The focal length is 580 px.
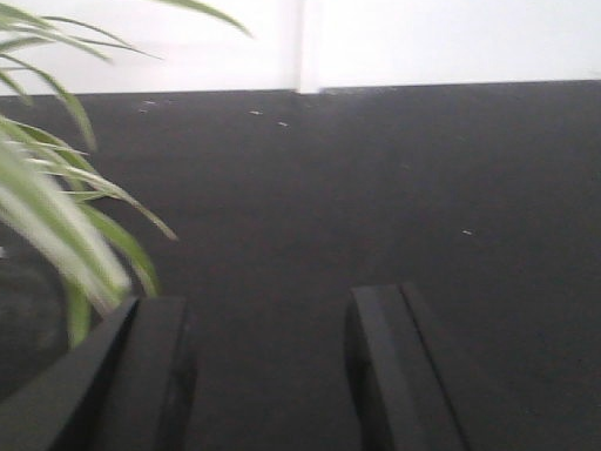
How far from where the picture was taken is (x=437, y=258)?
1.581 feet

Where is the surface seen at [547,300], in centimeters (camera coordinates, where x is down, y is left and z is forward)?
(5.5, -18.4, 45.2)

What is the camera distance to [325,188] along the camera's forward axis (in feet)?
1.807

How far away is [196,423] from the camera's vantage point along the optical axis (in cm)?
35.9

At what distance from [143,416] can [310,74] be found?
0.639 metres

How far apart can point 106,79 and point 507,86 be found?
493 millimetres

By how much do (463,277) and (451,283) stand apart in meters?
0.012

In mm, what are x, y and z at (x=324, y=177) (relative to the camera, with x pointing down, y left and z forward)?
(-46, -24, 563)

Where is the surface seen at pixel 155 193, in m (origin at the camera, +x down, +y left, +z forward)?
(-0.030, 0.136, 0.535)

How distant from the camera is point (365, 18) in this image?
0.659m

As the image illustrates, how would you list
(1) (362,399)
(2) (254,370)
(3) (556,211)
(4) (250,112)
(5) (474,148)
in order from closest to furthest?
(1) (362,399), (2) (254,370), (3) (556,211), (5) (474,148), (4) (250,112)

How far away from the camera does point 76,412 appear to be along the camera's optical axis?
0.250 feet

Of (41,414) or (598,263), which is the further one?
(598,263)

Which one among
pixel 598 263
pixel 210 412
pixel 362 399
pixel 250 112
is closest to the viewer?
pixel 362 399

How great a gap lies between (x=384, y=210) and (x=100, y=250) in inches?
11.98

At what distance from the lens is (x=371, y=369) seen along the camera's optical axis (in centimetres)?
9.5

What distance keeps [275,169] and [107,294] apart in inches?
12.49

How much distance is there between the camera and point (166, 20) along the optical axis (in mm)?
632

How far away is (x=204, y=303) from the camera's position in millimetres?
433

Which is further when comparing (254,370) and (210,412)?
(254,370)

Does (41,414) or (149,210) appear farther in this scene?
(149,210)

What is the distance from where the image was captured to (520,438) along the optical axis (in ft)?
0.246

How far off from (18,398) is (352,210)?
1.491 feet
